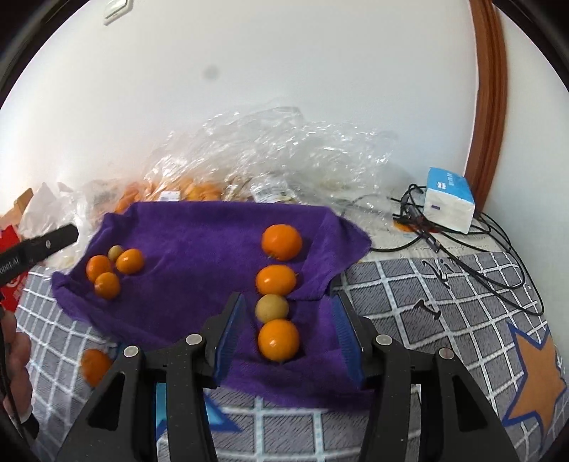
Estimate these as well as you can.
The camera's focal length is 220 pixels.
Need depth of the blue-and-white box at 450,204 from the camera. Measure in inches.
10.5 inches
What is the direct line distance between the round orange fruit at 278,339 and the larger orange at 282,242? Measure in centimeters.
10.3 centimeters
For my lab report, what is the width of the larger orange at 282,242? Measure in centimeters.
4.3 centimeters
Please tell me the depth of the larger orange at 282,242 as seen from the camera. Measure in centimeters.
22.3 centimeters
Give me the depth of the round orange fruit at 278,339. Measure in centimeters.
14.8 centimeters
